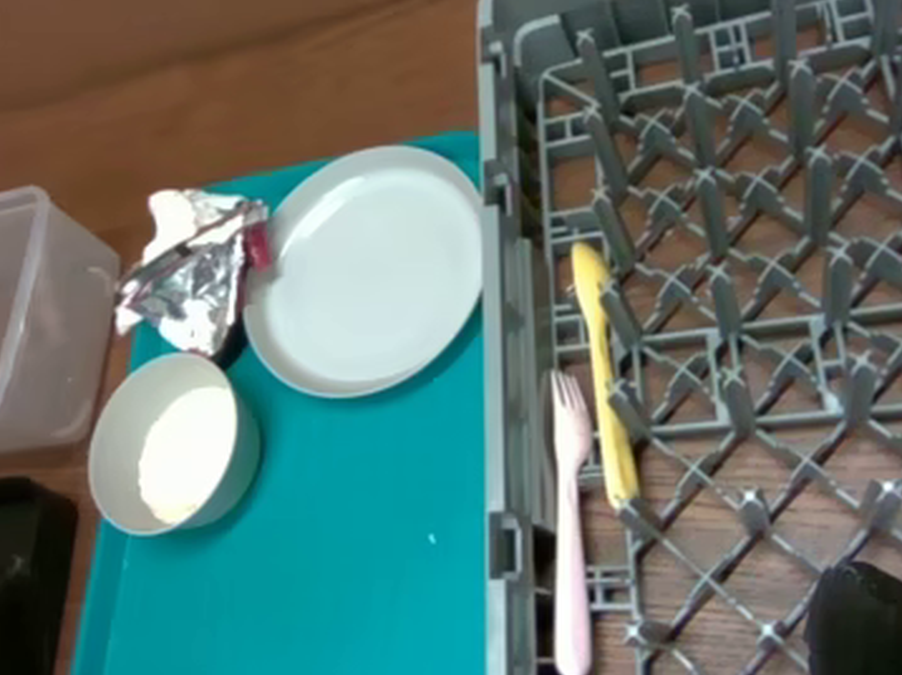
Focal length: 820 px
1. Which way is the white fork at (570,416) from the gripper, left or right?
For the white fork at (570,416), it's right.
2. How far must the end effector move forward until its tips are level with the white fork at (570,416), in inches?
About 12 inches along the axis.
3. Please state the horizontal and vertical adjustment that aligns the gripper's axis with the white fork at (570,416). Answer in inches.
To center the white fork at (570,416) on the tool axis, the gripper moves 3 inches to the right and 7 inches down.
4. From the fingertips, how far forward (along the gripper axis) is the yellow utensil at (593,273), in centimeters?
Roughly 36 centimeters.
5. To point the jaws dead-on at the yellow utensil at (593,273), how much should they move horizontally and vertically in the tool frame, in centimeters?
The gripper should go 9 centimeters to the right and 11 centimeters down.
